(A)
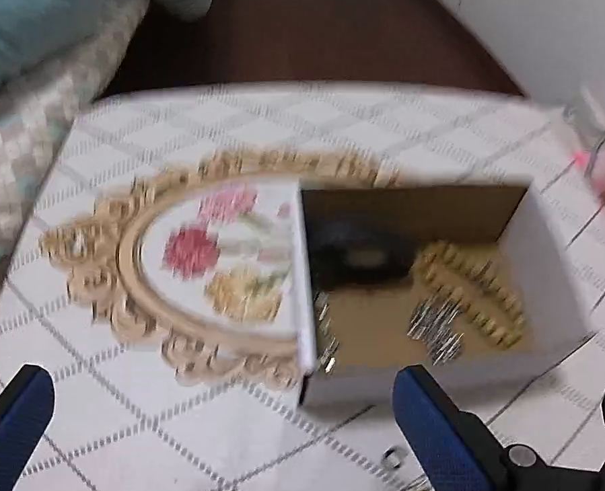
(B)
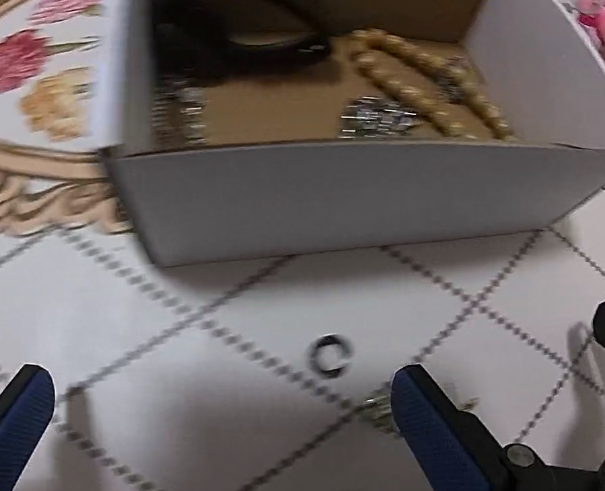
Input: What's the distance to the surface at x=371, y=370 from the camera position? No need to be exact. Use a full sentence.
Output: In this image, the depth of the surface at x=371, y=370 is roughly 0.13 meters.
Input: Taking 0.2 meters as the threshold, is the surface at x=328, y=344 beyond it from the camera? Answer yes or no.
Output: no
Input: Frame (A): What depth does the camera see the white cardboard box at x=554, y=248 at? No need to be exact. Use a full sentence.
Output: The picture puts the white cardboard box at x=554, y=248 at a depth of 0.24 meters.
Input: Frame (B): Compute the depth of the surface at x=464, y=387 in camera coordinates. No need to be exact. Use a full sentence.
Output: The camera depth at the surface at x=464, y=387 is 0.14 meters.
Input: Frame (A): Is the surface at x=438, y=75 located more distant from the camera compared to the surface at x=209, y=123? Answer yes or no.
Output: yes
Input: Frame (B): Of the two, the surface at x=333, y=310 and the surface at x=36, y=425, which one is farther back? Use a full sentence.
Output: Of the pair the surface at x=333, y=310 and the surface at x=36, y=425, the one farther out is the surface at x=333, y=310.
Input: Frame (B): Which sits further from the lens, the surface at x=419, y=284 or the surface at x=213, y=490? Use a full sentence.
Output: For the surface at x=213, y=490 versus the surface at x=419, y=284, the deeper object is the surface at x=419, y=284.
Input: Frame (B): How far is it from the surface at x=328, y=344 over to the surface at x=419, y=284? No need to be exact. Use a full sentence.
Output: Measured in 3D, the distance from the surface at x=328, y=344 to the surface at x=419, y=284 is 0.04 meters.
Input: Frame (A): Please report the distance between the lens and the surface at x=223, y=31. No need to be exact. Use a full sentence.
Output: The range from the camera to the surface at x=223, y=31 is 1.42 meters.
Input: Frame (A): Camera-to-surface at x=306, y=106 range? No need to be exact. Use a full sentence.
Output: In camera coordinates, the surface at x=306, y=106 has a depth of 0.41 meters.
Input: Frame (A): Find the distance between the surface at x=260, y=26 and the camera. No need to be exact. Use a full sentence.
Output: The distance between the lens and the surface at x=260, y=26 is 1.44 meters.
